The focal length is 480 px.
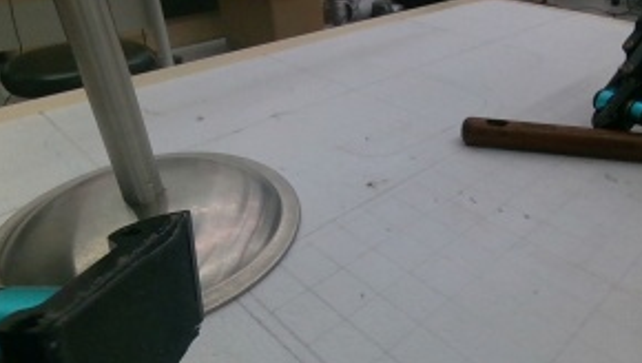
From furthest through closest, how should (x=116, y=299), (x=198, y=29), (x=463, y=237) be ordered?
(x=198, y=29) → (x=463, y=237) → (x=116, y=299)

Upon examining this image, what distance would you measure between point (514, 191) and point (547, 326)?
4.31 inches

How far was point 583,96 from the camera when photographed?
1.341ft

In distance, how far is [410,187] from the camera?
11.35 inches

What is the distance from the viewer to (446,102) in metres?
0.405

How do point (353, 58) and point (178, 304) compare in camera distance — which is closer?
point (178, 304)

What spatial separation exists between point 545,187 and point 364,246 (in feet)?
0.419

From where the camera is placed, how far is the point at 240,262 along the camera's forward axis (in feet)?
0.750

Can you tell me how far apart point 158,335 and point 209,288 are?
135mm

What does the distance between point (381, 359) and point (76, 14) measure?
180 millimetres

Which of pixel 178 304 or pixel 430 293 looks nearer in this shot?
pixel 178 304

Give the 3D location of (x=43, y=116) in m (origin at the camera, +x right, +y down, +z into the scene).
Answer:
(-0.214, -0.050, 0.404)

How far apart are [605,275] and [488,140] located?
0.437 ft

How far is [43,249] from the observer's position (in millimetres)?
243

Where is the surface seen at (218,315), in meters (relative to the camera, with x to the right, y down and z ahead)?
(-0.042, 0.056, 0.204)

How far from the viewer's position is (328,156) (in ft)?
1.072

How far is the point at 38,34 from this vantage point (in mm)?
1702

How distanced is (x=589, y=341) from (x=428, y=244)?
0.087 m

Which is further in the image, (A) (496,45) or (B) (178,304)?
(A) (496,45)

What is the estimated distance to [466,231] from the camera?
24.7cm

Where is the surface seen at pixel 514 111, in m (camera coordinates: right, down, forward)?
(0.161, -0.058, 0.387)

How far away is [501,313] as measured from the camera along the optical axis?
0.195m

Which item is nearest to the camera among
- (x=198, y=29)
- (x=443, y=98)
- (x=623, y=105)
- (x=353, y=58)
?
(x=623, y=105)
